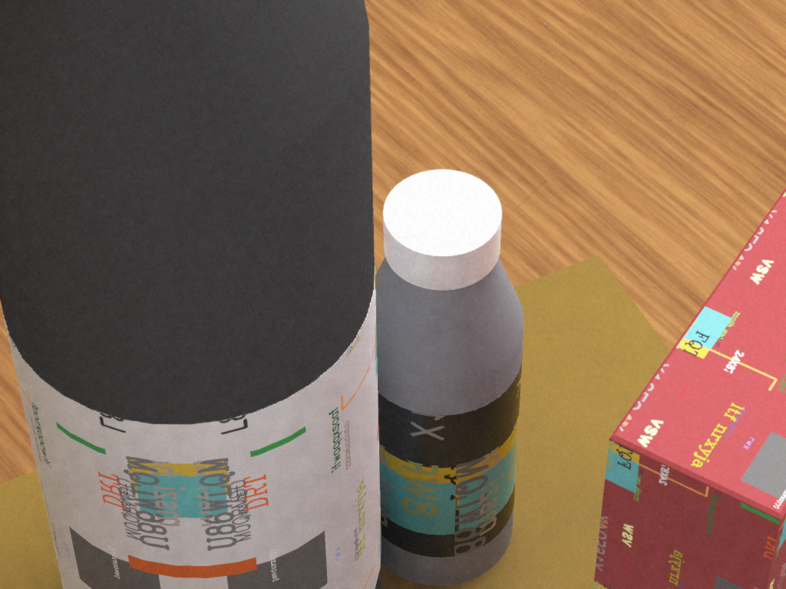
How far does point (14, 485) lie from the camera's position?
0.676m

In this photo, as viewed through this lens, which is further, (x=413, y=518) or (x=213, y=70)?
(x=413, y=518)

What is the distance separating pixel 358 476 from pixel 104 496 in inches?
2.57

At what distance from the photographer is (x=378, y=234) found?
1559mm

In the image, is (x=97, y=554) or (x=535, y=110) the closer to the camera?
(x=97, y=554)

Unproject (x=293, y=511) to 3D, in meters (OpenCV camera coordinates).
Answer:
(-0.024, 0.052, 0.532)

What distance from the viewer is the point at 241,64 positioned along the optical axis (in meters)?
0.433

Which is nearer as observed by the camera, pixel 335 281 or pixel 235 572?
pixel 335 281

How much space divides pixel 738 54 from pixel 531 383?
1021 mm

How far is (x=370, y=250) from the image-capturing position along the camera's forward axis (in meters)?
0.506

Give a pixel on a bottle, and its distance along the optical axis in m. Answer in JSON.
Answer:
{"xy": [446, 380], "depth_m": 0.578}

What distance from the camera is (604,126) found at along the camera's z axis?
1.626 meters

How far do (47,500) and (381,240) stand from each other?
1.003 m

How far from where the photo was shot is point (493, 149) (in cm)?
161.2

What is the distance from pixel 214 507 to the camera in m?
0.520

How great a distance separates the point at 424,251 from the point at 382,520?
115 millimetres

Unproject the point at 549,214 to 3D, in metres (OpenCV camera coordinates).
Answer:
(0.111, -0.057, 1.570)

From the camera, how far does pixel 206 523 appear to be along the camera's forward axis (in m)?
0.524
